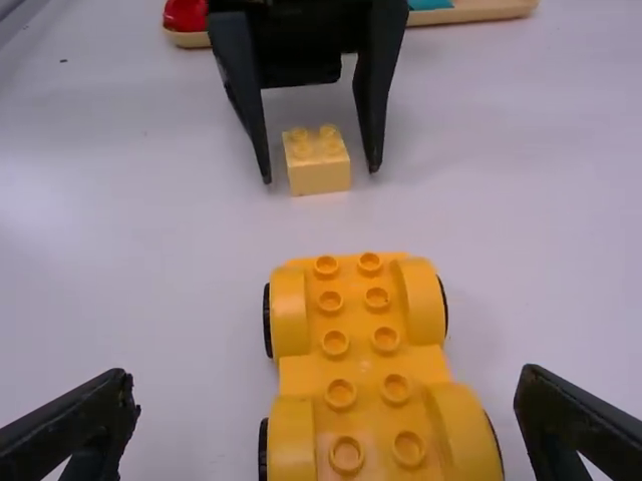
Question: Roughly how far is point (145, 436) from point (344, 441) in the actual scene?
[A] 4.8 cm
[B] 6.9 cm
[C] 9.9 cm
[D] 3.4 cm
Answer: [B] 6.9 cm

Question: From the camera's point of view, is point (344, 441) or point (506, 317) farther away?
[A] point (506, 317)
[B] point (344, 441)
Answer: [A] point (506, 317)

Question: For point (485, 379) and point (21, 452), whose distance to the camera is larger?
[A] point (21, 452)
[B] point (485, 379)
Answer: [B] point (485, 379)

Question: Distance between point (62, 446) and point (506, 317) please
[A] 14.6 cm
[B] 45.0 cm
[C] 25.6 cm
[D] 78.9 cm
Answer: [A] 14.6 cm

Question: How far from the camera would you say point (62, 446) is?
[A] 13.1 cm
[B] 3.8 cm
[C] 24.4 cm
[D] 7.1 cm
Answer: [D] 7.1 cm

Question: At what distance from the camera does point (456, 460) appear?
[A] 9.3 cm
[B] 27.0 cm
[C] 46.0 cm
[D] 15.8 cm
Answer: [A] 9.3 cm

